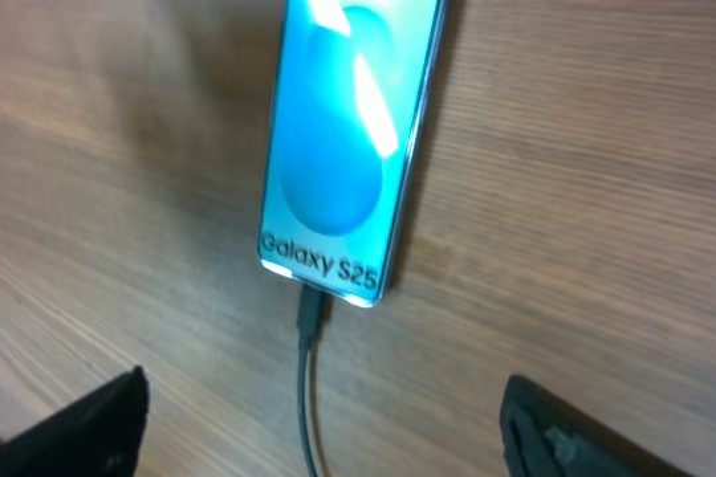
> Question for the scene: gripper goes 5 cm ahead in its facing direction — is the phone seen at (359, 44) still beyond it? Reply YES or NO.
YES
> Exercise: find the lateral displacement from the fingertips to the phone. Answer in cm. Answer in a sentence.
Relative to the jaws, the side-to-side position of the phone is 1.3 cm right.
> Up or down, going by the wrist camera, to point the end effector at the phone? Answer in a sentence.
In image space, the end effector points at the phone after moving up.
